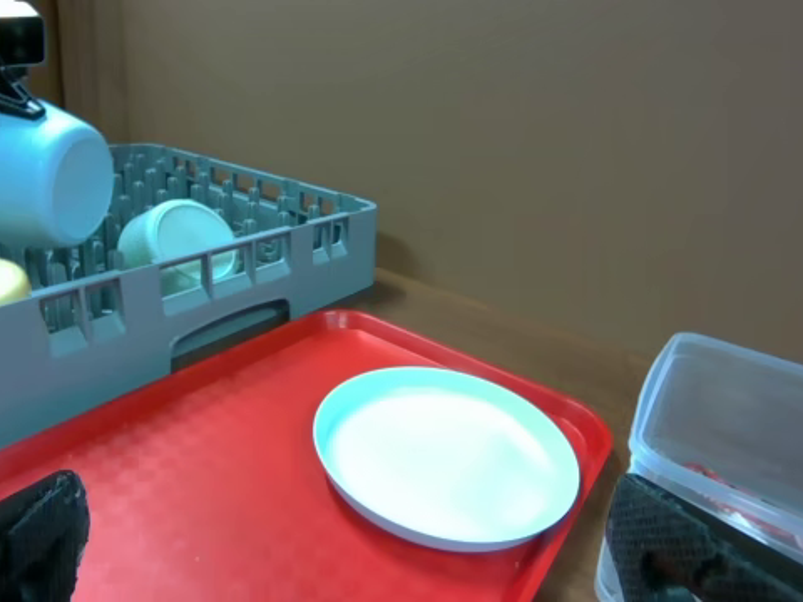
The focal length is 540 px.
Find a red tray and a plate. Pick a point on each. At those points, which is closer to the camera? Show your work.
Red tray: at (225, 524), depth ≈ 32.2 cm
Plate: at (447, 459), depth ≈ 38.9 cm
Comparison: 32.2 < 38.9
Answer: red tray
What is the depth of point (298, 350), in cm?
51.5
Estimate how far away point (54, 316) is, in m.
0.379
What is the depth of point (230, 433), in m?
0.397
